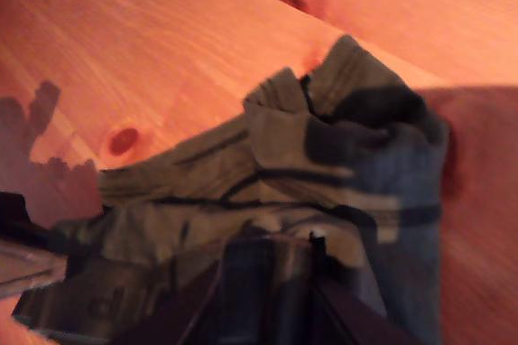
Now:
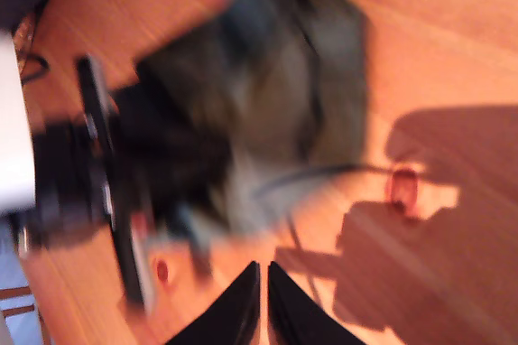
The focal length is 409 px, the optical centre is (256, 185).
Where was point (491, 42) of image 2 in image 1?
out of view
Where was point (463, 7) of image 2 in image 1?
out of view
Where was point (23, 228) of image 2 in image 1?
moved
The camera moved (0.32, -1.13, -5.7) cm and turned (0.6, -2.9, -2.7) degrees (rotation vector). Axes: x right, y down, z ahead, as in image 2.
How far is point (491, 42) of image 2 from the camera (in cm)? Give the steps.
Match in image 1: out of view, so can't triangulate
Depth by eye ~ 20.6 cm
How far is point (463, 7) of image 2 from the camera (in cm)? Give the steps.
Match in image 1: out of view, so can't triangulate
Depth by eye ~ 21.6 cm
